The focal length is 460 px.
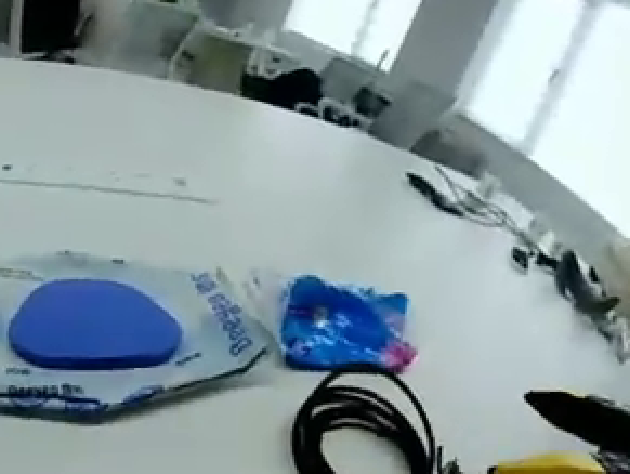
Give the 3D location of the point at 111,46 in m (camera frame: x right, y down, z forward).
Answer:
(-0.835, -0.878, 1.761)

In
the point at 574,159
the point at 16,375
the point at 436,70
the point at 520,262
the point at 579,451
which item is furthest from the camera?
the point at 436,70

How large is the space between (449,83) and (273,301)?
276.5 cm

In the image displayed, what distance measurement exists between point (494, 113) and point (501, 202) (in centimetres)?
124.3

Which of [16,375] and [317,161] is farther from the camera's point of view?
[317,161]

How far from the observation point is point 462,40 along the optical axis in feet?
8.777

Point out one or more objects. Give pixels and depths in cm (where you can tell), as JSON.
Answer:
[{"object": "coiled cable", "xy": [369, 451]}, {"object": "smaller snack bag", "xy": [347, 323], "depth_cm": 38.2}, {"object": "flat plastic packet", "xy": [94, 336], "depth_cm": 24.4}]

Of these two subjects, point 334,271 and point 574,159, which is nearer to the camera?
point 334,271

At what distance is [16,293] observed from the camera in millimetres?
241

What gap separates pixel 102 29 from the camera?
1762mm

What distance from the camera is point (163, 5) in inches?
71.20

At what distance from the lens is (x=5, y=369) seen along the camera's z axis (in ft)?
0.642

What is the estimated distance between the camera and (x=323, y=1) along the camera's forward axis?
3.843 m

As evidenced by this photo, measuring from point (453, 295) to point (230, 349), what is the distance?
1.253ft

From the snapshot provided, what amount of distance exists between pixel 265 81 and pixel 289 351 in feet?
8.064

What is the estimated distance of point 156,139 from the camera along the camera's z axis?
0.604 metres

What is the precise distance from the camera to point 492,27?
250.6 cm

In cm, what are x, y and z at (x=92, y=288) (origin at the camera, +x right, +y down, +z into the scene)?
(-14.6, 3.2, 27.6)
